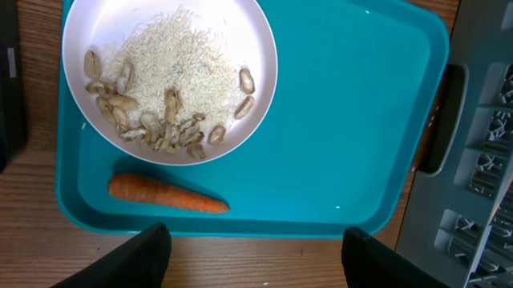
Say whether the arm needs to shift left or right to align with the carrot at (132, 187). left
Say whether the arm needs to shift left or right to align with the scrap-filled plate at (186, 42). left
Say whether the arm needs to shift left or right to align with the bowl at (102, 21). left
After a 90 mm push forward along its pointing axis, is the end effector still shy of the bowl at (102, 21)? yes
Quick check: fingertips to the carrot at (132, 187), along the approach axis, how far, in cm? 13.2 cm
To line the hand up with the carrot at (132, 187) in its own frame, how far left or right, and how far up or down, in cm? left 11.8 cm and down 7.3 cm
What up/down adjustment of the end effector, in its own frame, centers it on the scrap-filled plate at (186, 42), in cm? up 5.2 cm
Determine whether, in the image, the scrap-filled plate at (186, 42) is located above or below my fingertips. above
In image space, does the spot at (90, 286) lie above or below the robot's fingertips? below
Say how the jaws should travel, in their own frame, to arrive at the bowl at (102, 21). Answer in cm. left 13.2 cm, up 7.0 cm and forward 17.3 cm
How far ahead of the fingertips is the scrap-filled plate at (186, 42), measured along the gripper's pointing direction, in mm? 187 mm
